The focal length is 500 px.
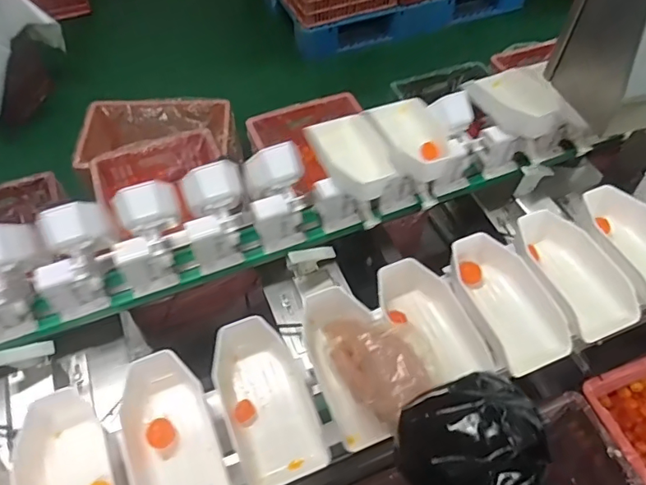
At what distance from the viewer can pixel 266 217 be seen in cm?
74.7

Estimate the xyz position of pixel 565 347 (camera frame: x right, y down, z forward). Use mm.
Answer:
(282, 122, 585)

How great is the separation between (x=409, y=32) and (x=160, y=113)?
1216 millimetres

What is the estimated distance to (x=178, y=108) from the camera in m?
1.70

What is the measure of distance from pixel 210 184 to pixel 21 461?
15.43 inches

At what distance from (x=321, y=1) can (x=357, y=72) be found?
0.36 meters

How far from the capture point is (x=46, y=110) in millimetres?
2084

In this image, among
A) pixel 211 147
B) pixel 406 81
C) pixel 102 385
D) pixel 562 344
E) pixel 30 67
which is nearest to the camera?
pixel 562 344

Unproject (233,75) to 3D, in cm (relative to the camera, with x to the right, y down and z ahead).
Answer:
(-39.5, -73.3, 220.5)

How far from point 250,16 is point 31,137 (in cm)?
108.7

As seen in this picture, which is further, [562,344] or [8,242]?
[8,242]

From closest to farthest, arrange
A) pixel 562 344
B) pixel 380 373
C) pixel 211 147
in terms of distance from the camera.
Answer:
pixel 380 373 < pixel 562 344 < pixel 211 147

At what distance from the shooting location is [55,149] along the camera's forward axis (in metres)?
2.12

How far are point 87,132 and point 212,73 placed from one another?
79.8 cm

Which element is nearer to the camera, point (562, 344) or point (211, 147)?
point (562, 344)

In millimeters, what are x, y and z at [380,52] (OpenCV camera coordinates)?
(257, -856, 2263)

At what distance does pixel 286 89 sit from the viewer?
2209 mm

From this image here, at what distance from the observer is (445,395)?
396 mm

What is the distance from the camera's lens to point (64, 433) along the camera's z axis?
0.54 m

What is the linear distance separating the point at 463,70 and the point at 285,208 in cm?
94.3

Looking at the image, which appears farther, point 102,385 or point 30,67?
point 30,67

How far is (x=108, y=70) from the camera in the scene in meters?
2.20

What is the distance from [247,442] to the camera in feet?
1.76
